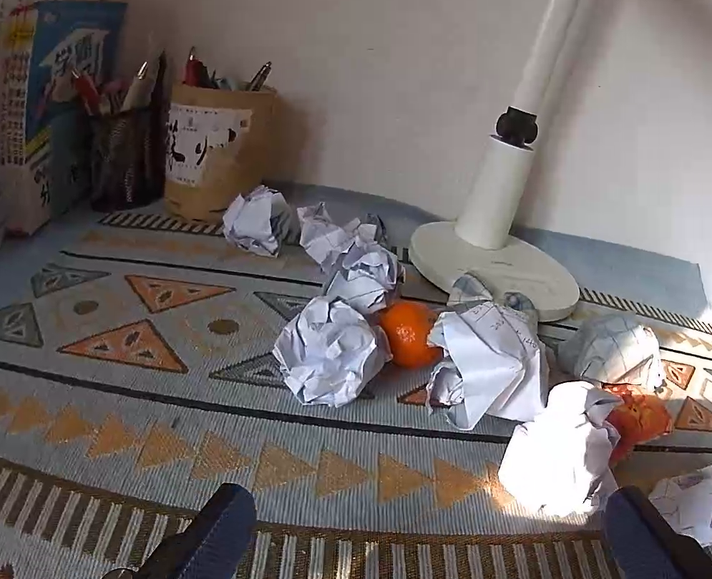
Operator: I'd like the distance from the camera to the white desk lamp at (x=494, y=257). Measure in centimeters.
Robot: roughly 37.6 cm
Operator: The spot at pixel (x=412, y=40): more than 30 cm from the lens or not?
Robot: yep
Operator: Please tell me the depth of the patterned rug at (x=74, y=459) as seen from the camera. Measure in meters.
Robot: roughly 0.156 m
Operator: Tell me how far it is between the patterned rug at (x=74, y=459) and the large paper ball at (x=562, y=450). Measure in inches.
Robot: roughly 8.4 in
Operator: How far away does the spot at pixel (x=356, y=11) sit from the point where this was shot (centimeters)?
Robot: roughly 36.5 cm
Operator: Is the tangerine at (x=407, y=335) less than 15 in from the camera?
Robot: yep
